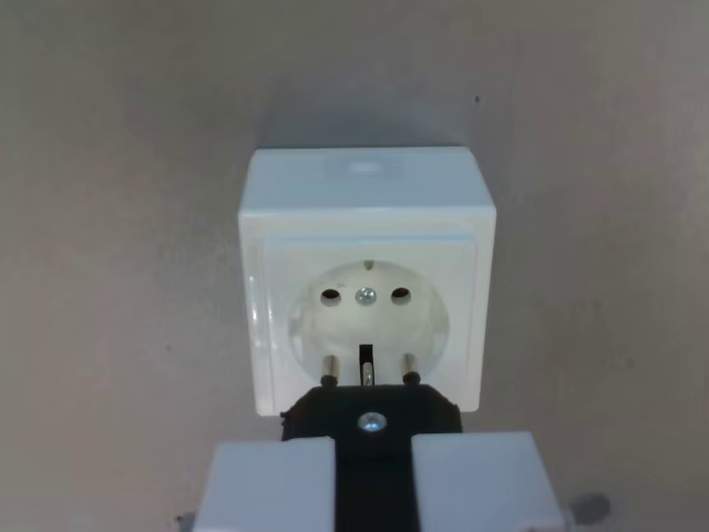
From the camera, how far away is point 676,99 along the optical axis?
0.627ft

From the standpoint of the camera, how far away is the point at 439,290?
163 millimetres

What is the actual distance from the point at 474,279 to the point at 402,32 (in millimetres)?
71

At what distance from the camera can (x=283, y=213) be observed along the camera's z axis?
0.509ft

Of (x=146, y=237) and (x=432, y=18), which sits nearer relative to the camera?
(x=432, y=18)

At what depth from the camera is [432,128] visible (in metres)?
0.19

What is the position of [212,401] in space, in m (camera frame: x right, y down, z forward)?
(-0.050, 0.045, 0.238)

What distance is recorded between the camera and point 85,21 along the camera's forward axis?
0.18m

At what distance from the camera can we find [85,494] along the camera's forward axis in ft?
0.84

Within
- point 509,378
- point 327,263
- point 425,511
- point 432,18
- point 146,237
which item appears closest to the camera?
point 425,511

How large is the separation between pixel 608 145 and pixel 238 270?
0.387 feet

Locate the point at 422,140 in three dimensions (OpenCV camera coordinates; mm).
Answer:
(20, -39, 196)

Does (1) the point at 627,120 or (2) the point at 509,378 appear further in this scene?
(2) the point at 509,378

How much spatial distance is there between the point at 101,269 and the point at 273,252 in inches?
3.32

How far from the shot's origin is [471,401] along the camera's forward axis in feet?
0.59

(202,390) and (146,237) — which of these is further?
(202,390)

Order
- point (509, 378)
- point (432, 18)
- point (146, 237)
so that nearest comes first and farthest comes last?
point (432, 18), point (146, 237), point (509, 378)

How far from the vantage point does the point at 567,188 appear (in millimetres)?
203

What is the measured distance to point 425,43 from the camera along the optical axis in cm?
18.4

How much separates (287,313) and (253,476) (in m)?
0.07

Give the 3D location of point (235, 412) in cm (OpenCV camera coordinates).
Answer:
(-4.2, 4.9, 24.0)

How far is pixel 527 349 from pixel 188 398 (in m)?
0.12

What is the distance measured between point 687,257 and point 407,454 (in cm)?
14.6
